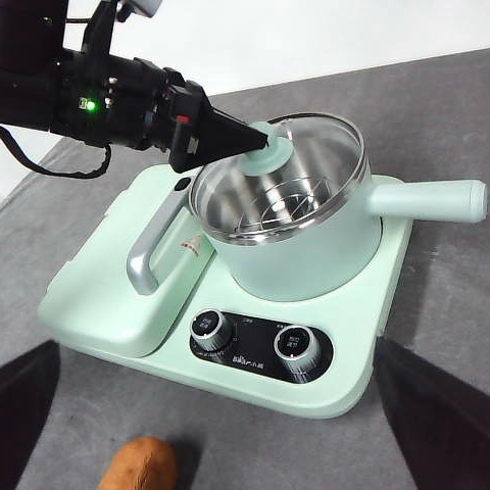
How far into the scene is the potato, counting from the camera?
37.0 cm
To aim the TCP right at the potato, is that up or down in the image?
Down
You're trying to reach the potato. Move left or right?
Left
